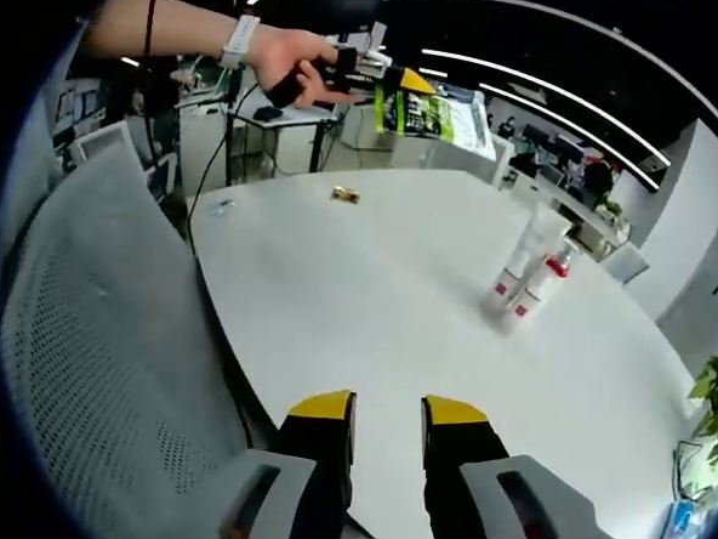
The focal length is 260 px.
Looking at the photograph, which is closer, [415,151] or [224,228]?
[224,228]

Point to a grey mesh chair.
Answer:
[97, 350]

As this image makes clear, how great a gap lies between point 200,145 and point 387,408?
6.215ft

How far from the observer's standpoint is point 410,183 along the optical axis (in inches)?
28.83

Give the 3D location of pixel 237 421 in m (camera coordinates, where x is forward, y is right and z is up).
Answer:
(0.190, -0.119, -0.140)

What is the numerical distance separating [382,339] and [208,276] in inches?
9.75

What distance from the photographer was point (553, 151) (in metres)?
3.313

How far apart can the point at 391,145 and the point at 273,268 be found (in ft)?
13.086

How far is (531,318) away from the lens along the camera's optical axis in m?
0.372

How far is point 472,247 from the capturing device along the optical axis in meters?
0.514

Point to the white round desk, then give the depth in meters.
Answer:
(381, 325), 0.307 meters

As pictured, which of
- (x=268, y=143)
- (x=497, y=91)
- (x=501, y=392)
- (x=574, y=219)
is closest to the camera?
(x=501, y=392)

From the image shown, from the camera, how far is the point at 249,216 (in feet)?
1.413

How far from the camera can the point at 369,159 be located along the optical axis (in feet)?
11.080

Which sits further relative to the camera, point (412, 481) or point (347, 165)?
point (347, 165)

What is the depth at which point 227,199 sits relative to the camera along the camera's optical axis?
46.6cm

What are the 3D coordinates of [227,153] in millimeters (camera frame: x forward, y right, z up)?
(1367, -858, 737)

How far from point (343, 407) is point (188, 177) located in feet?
6.488

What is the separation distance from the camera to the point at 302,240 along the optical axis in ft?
1.333

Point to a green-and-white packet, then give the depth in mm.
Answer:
[419, 114], 256 mm
